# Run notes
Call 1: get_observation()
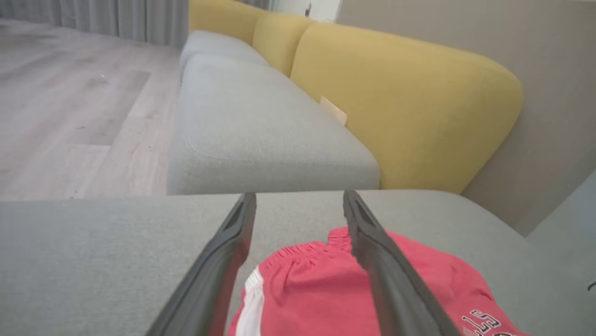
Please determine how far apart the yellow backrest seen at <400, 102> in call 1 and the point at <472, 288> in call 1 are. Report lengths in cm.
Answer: In the real scene, the yellow backrest seen at <400, 102> in call 1 and the point at <472, 288> in call 1 are separated by 57.0 centimeters, point to point.
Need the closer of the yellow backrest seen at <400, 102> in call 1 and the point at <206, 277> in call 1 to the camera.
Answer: Between the yellow backrest seen at <400, 102> in call 1 and the point at <206, 277> in call 1, the lens is nearest to the point at <206, 277> in call 1.
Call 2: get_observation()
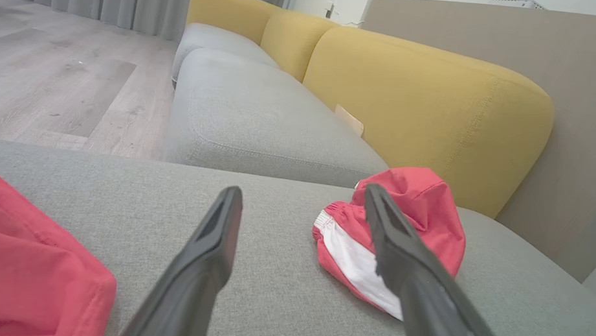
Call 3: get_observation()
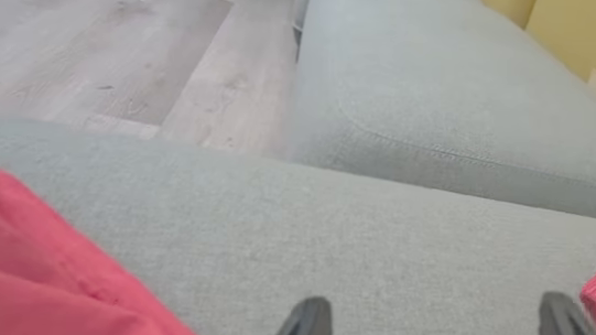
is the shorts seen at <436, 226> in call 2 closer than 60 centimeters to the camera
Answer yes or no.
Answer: yes
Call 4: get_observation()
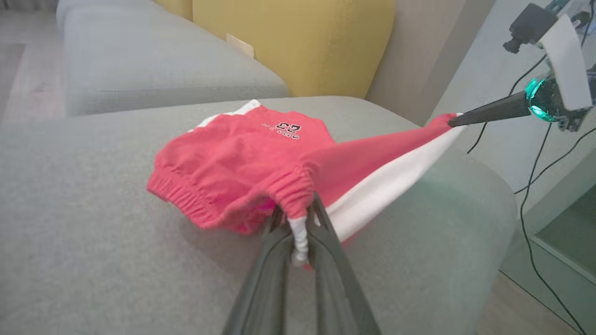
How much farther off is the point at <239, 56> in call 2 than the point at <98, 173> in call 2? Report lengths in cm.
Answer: Along the optical axis, the point at <239, 56> in call 2 is offset behind the point at <98, 173> in call 2 by 127.3 centimeters.
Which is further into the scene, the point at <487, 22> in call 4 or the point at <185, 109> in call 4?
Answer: Of the point at <487, 22> in call 4 and the point at <185, 109> in call 4, the camera is farther from the point at <487, 22> in call 4.
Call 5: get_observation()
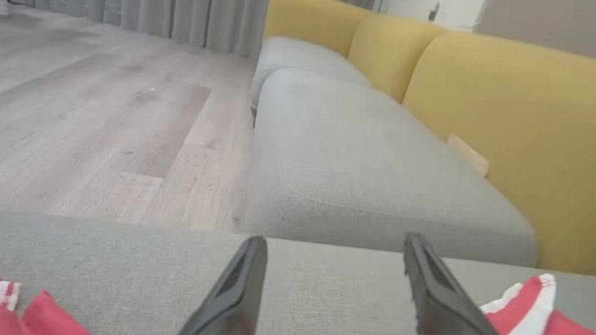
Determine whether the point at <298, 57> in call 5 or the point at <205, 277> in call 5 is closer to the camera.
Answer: Of the point at <205, 277> in call 5 and the point at <298, 57> in call 5, the one nearer the lens is the point at <205, 277> in call 5.
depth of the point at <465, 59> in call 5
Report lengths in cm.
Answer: The camera is separated from the point at <465, 59> in call 5 by 118.9 centimeters.
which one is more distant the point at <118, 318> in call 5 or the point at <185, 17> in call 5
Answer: Given the point at <118, 318> in call 5 and the point at <185, 17> in call 5, the farther one from the lens is the point at <185, 17> in call 5.
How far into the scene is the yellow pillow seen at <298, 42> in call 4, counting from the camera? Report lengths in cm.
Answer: The camera is separated from the yellow pillow seen at <298, 42> in call 4 by 72.7 centimeters.
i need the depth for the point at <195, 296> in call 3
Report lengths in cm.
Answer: Looking through the camera, the point at <195, 296> in call 3 is about 25.9 centimeters away.
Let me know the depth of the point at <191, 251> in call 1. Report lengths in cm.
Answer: As far as I can tell, the point at <191, 251> in call 1 is 23.3 centimeters from the camera.
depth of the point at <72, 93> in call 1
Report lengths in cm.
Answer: From the lens, the point at <72, 93> in call 1 is about 119.3 centimeters away.
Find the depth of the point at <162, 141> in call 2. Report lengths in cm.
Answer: The camera sees the point at <162, 141> in call 2 at a depth of 128.6 centimeters.
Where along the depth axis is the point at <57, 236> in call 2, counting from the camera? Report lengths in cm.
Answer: From the lens, the point at <57, 236> in call 2 is about 23.7 centimeters away.
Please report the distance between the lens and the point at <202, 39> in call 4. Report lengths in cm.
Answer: The point at <202, 39> in call 4 has a depth from the camera of 85.4 centimeters.
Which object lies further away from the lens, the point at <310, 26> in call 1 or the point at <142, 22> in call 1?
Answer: Ranking the point at <310, 26> in call 1 and the point at <142, 22> in call 1 by depth, the farther comes out as the point at <142, 22> in call 1.
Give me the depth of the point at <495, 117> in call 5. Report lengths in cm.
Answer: The distance between the lens and the point at <495, 117> in call 5 is 95.5 centimeters.
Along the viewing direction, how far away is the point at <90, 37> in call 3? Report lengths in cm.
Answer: The z-distance from the camera to the point at <90, 37> in call 3 is 168.2 centimeters.
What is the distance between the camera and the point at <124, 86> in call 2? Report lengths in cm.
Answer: The point at <124, 86> in call 2 sits 170.6 centimeters from the camera.
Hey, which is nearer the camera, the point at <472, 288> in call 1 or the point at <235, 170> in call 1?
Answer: Of the point at <472, 288> in call 1 and the point at <235, 170> in call 1, nearest the camera position is the point at <472, 288> in call 1.
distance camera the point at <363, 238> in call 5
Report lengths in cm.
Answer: The z-distance from the camera to the point at <363, 238> in call 5 is 57.6 centimeters.
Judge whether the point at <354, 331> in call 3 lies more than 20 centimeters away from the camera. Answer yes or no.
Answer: yes
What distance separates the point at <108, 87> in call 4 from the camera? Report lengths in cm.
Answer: The depth of the point at <108, 87> in call 4 is 45.8 centimeters.
